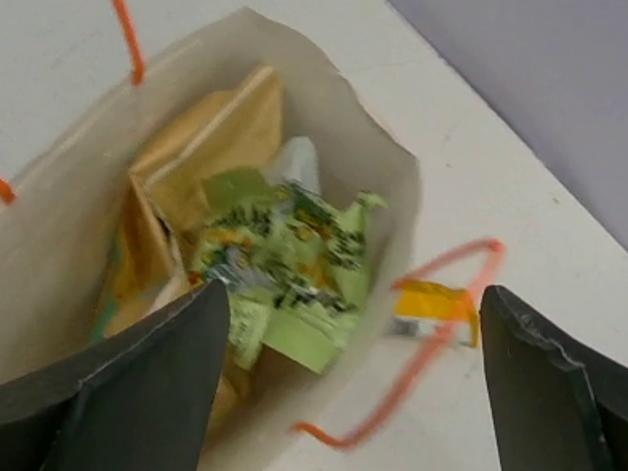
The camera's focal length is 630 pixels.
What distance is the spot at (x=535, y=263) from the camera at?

I'd say 60.7 cm.

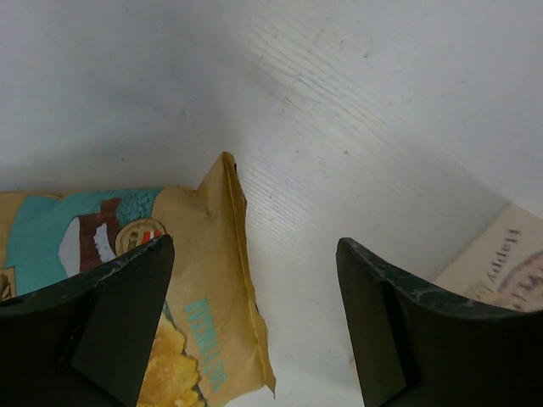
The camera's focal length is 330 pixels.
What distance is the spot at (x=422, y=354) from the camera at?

I'd say 6.7 cm.

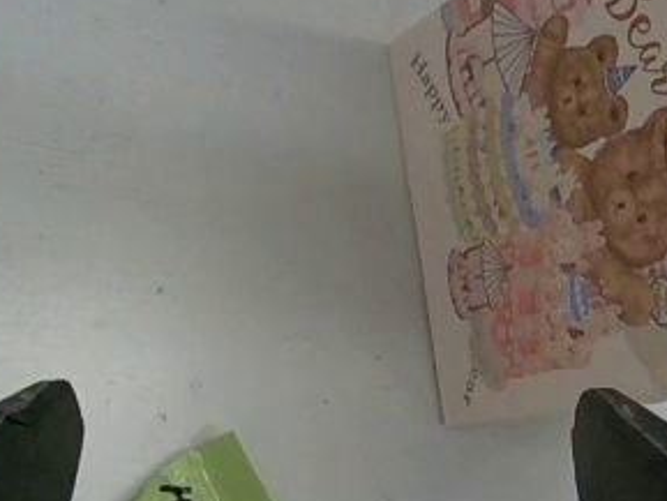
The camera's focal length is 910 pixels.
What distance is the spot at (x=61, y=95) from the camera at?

I'd say 39.9 cm.

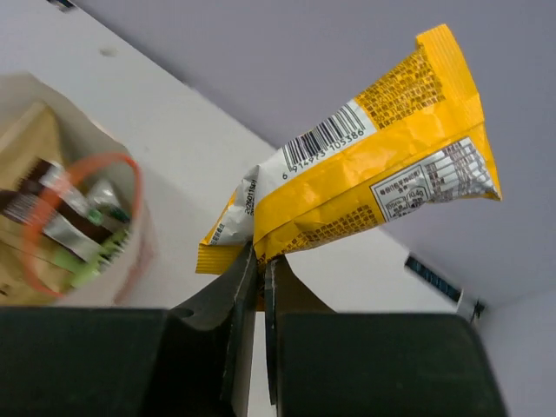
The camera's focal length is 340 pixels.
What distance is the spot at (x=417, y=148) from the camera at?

I'd say 10.6 cm.

